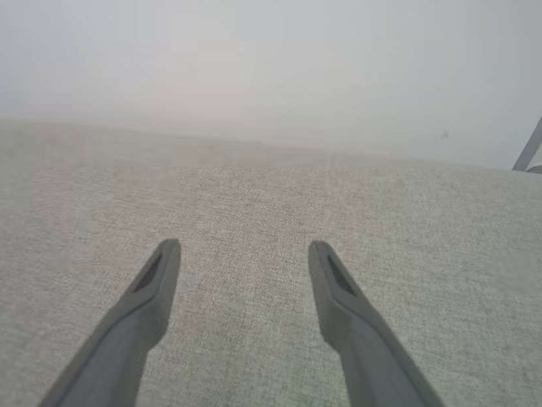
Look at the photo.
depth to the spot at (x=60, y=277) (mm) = 175
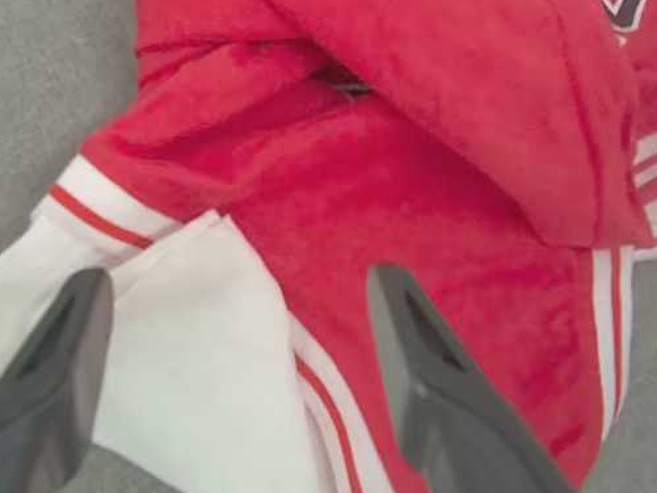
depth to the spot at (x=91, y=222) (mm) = 157
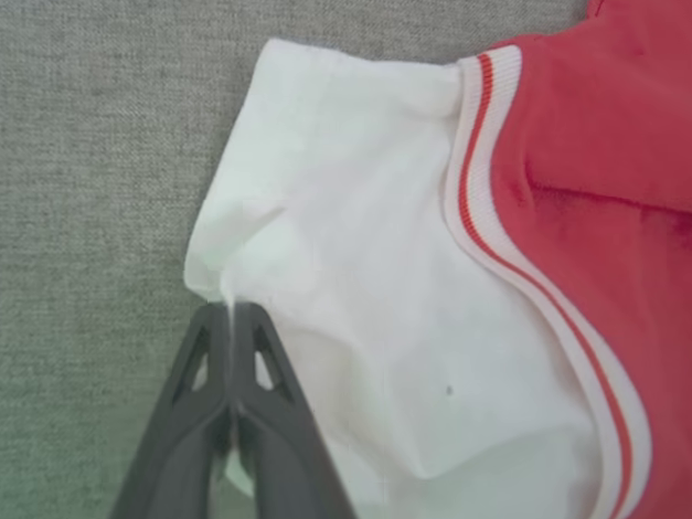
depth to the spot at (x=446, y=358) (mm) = 137
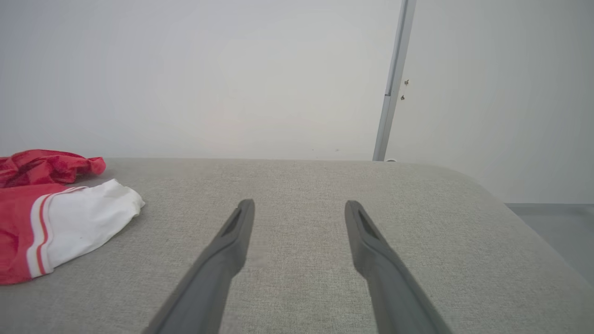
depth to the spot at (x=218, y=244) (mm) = 81
